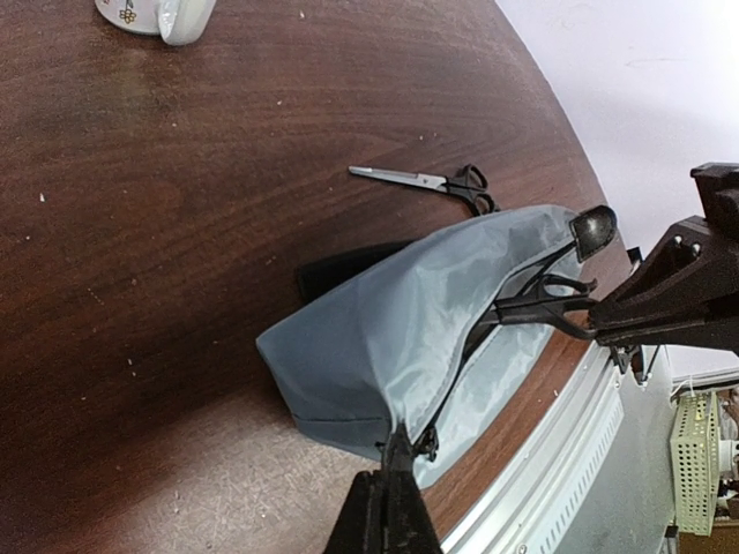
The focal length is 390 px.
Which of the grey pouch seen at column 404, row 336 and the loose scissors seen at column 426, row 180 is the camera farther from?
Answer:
the loose scissors
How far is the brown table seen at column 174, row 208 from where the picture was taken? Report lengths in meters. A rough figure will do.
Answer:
0.18 meters
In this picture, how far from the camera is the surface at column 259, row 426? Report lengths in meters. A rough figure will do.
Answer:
0.18 meters
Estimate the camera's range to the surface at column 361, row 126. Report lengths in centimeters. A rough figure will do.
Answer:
28 centimeters
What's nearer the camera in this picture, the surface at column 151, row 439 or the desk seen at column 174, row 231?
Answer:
the surface at column 151, row 439
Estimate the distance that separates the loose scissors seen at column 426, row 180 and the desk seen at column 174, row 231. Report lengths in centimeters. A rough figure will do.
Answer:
19 centimeters
